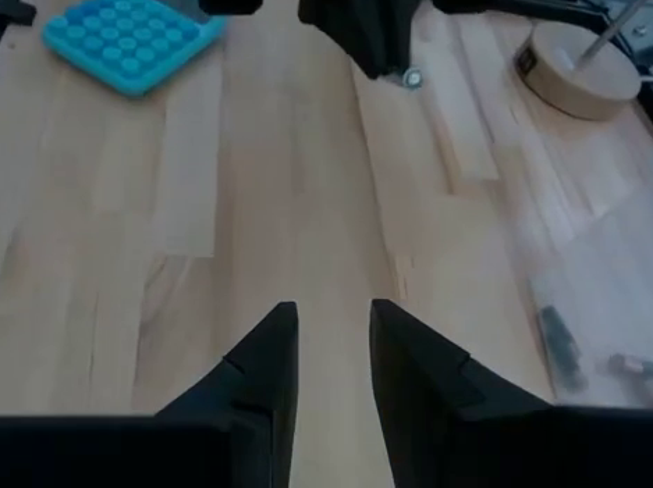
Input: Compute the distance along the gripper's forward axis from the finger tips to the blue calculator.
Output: approx. 34.1 centimetres
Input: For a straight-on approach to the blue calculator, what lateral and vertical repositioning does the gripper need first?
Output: left 14.3 centimetres, up 8.9 centimetres
